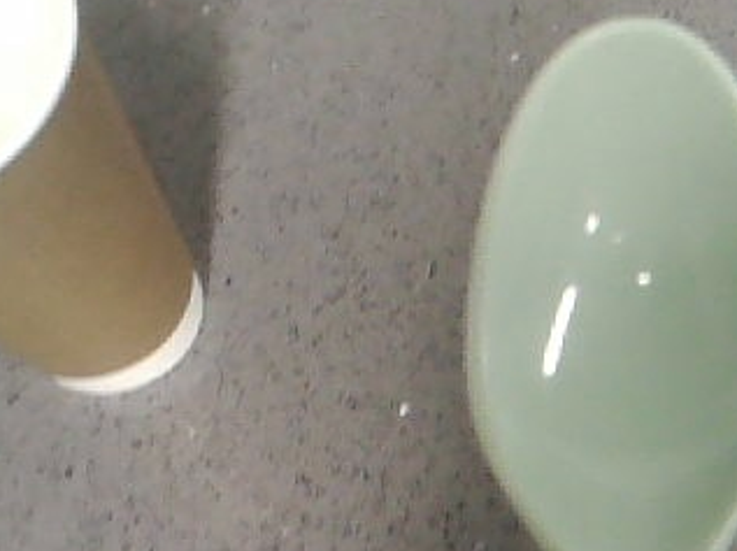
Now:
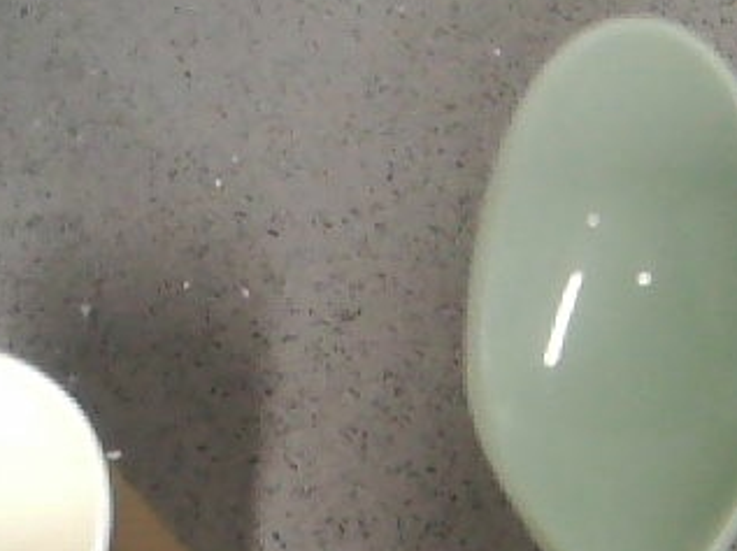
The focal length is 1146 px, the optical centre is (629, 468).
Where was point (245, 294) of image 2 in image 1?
[205, 10]
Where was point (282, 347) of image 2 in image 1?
[240, 54]
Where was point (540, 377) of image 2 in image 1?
moved
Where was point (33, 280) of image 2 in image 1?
hidden
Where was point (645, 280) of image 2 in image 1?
moved
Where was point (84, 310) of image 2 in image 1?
hidden
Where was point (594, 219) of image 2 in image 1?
moved
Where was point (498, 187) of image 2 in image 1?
moved
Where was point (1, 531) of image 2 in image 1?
out of view
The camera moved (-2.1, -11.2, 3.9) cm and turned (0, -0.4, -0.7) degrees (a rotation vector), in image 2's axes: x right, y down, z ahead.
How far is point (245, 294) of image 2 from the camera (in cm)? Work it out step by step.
Match in image 1: (205, 10)
Lens distortion: small
Corrected for the turn = (205, 10) rotated by (0, 0.4, 0.7) degrees = (220, 6)
Parallax in y = 6 − 294 = -288 px
Pixels from centre = 6 − 468 = -462 px
Depth = (focal length × move down − pixels from centre × move ahead) / parallax = (1146 × (-11.2) − (-462) × 3.9) / (-288) = (-12835.2 − (-1801.8)) / (-288) = -11033.4 / (-288) = 38.3 cm
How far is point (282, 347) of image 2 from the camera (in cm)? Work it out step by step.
Match in image 1: (240, 54)
Lens distortion: small
Corrected for the turn = (240, 54) rotated by (0, 0.4, 0.7) degrees = (254, 50)
Parallax in y = 50 − 347 = -297 px
Pixels from centre = 50 − 468 = -418 px
Depth = (focal length × move down − pixels from centre × move ahead) / parallax = (1146 × (-11.2) − (-418) × 3.9) / (-297) = (-12835.2 − (-1630.2)) / (-297) = -11205 / (-297) = 37.7 cm
